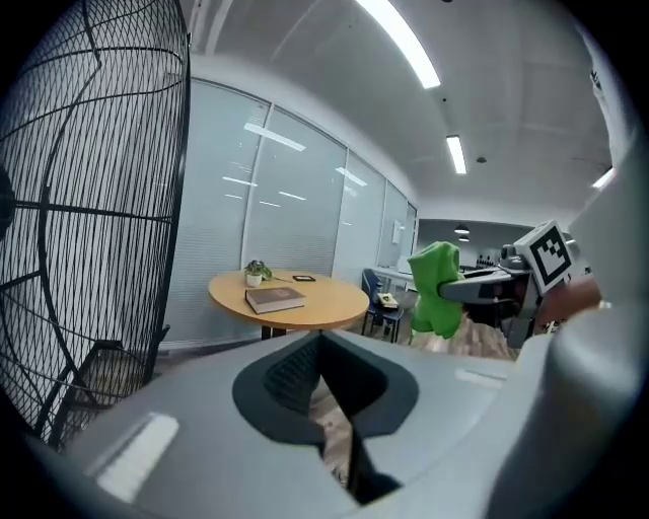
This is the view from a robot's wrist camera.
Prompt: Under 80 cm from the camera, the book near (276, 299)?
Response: Yep.

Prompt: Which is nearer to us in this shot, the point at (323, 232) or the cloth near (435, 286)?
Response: Pretty sure it's the cloth near (435, 286).

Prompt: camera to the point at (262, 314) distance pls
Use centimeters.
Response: Maybe 52.6 cm.

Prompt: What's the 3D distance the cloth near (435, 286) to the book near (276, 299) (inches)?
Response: Approximately 21.2 in.

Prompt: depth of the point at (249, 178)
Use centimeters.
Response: Estimated at 115.7 cm.

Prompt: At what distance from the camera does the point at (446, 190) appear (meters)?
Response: Somewhere near 3.337 m.

